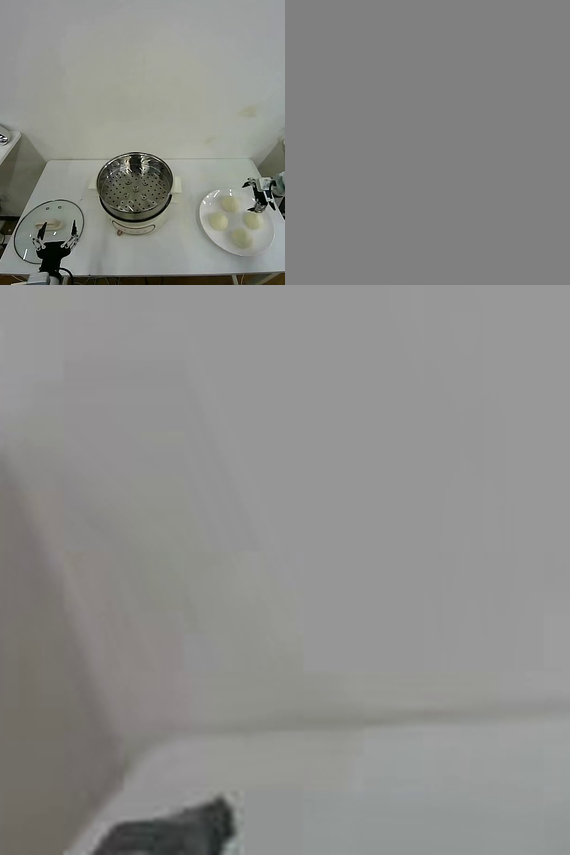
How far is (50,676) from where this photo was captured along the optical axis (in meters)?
0.82

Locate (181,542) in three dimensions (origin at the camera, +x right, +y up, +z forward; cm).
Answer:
(-6.1, 1.8, 77.1)

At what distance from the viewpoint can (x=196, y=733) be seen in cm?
80.5

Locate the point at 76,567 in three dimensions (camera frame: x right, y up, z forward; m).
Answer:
(-0.128, 0.002, 0.796)

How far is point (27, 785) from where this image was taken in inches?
33.59

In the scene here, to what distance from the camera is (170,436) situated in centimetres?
75.4

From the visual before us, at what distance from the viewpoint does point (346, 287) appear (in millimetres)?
699

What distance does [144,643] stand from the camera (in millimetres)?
798

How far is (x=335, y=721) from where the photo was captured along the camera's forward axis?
0.77 meters

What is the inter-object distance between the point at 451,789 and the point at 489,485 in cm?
17.5

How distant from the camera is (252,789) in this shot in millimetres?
711

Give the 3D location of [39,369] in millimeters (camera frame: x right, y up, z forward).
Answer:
(-146, 122, 766)

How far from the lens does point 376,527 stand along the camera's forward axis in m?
0.73
